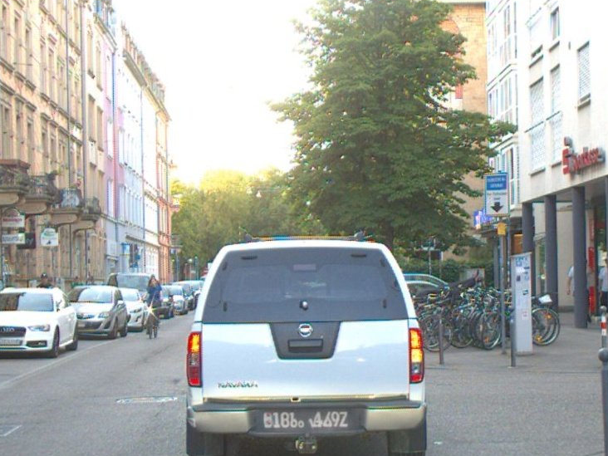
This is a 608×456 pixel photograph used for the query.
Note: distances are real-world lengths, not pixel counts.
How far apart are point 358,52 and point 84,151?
26662 millimetres

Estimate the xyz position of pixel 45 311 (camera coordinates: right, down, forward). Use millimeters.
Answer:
(-5623, 1721, 29195)

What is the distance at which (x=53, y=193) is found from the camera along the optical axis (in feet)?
165

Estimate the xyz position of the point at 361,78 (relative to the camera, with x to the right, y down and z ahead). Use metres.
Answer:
(1.86, -4.55, 43.04)

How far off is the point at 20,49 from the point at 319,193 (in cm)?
1366

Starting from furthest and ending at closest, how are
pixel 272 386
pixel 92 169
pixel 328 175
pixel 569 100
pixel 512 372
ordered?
pixel 92 169 > pixel 328 175 > pixel 569 100 > pixel 512 372 > pixel 272 386

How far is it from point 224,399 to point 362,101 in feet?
119

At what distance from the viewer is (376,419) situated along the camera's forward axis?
9.27 meters

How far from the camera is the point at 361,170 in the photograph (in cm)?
4331

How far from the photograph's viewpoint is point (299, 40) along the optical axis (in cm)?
4560

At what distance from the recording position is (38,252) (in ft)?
176

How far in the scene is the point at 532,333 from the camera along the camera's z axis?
2379 cm

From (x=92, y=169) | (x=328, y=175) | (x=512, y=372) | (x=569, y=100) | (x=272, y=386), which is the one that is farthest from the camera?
(x=92, y=169)

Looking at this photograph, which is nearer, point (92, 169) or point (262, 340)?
point (262, 340)

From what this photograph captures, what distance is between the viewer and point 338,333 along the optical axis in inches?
370

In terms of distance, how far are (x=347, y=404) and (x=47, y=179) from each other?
42.0m

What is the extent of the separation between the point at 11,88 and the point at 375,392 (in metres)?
41.2

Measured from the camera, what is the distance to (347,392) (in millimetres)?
9385

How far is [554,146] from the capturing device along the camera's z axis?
3355 centimetres

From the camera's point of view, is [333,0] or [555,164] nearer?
[555,164]

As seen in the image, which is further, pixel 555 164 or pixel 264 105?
pixel 264 105

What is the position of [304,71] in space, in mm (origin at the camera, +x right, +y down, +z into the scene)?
(15, -5205, 46885)

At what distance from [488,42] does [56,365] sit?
37529 millimetres
